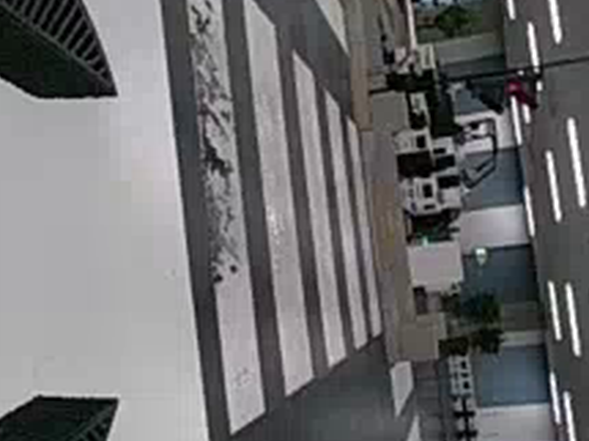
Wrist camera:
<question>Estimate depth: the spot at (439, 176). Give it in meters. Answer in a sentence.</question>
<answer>I'd say 9.49 meters.</answer>
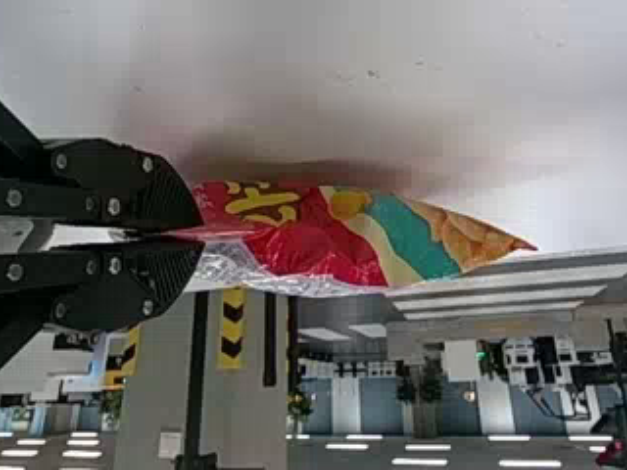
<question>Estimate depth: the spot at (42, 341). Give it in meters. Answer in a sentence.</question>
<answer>I'd say 5.69 meters.</answer>
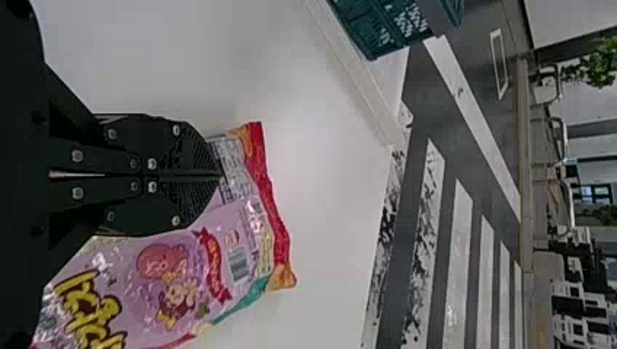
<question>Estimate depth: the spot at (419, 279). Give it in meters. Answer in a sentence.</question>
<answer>I'd say 2.35 meters.</answer>
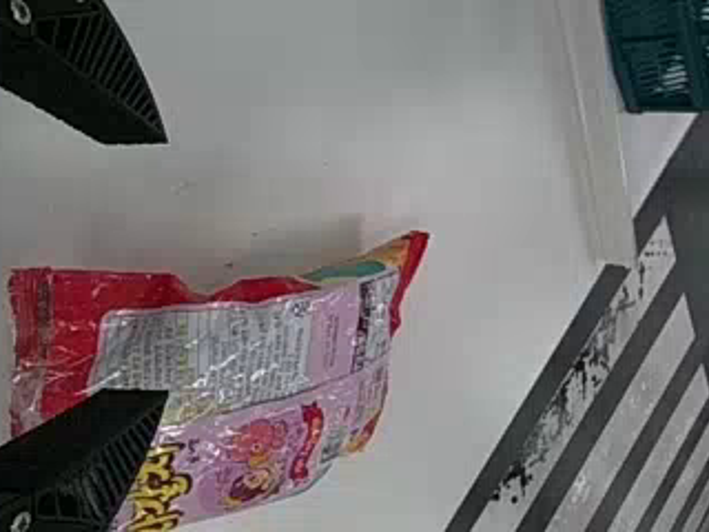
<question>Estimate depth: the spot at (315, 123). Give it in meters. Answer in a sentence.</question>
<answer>I'd say 0.30 meters.</answer>
